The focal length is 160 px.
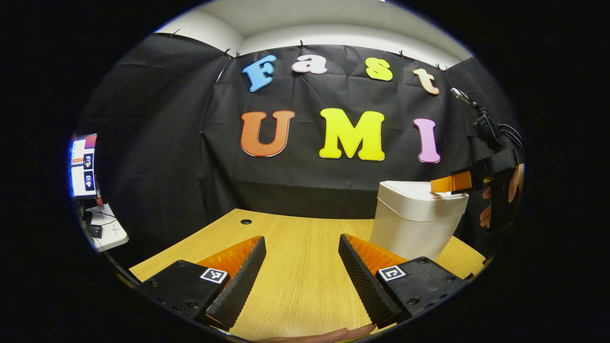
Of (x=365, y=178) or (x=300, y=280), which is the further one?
(x=365, y=178)

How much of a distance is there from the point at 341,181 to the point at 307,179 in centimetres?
17.1

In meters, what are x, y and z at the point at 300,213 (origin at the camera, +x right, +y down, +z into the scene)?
(-0.021, 0.224, 0.754)

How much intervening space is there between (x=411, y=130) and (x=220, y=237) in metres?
1.061

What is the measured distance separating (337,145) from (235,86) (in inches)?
29.66

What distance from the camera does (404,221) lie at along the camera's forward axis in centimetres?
21.9

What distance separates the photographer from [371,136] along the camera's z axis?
2.304ft

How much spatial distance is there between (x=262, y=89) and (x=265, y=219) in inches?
32.47

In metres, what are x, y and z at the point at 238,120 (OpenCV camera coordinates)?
(-0.376, -0.348, 0.756)

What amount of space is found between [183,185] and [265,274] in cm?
66.8

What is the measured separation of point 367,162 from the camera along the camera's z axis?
28.34 inches

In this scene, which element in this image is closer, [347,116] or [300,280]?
[300,280]

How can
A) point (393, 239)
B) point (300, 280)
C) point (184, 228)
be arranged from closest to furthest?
1. point (393, 239)
2. point (300, 280)
3. point (184, 228)

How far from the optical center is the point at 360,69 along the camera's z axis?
2.194 feet

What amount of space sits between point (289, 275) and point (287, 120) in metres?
0.758

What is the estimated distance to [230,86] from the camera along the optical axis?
2.377ft

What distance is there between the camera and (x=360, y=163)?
2.372ft

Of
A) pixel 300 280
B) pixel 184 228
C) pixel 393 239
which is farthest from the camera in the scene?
pixel 184 228

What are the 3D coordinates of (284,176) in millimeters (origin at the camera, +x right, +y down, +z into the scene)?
(-98, 6, 749)

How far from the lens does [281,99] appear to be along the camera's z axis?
74.5cm

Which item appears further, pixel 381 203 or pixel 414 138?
pixel 414 138

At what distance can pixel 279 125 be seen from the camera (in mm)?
747

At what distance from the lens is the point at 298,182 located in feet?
2.442
